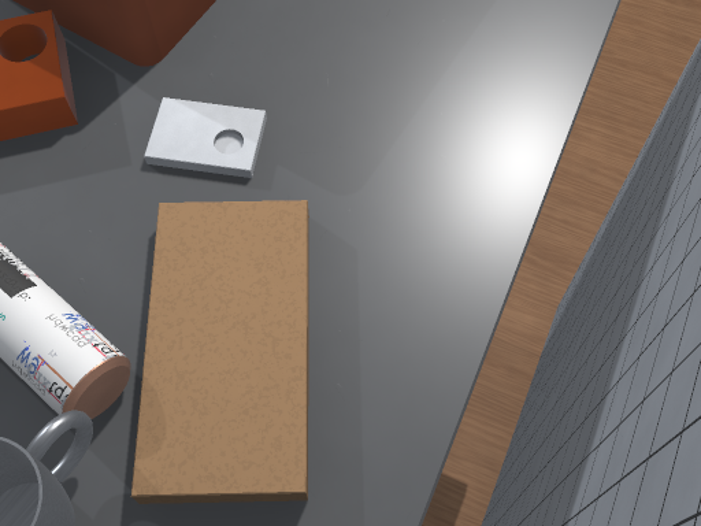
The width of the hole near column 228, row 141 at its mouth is 0.02 m.
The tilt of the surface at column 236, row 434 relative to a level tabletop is 0 degrees.
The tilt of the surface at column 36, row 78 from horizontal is 0 degrees.
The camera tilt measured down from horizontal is 63 degrees.
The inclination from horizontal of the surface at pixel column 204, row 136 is 0 degrees.
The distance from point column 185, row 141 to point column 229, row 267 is 0.12 m.
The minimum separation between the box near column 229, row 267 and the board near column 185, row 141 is 0.03 m.
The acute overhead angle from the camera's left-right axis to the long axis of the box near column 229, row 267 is 89 degrees.
